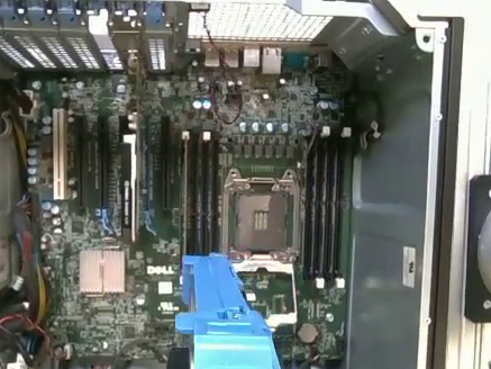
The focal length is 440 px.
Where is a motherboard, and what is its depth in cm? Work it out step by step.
Pixel: (155, 169)
Opposite edges: (40, 220), (349, 207)
Size in pixels = √((349 − 40)² + (220 − 207)²) = 309 px
Physical size ≈ 30.7 cm
Distance from the camera = focal length × physical size ÷ size in pixels = 440 × 30.7 ÷ 309 = 43.7 cm
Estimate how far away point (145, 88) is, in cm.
42.4
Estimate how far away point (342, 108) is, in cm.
43.3
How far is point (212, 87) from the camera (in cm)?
42.1
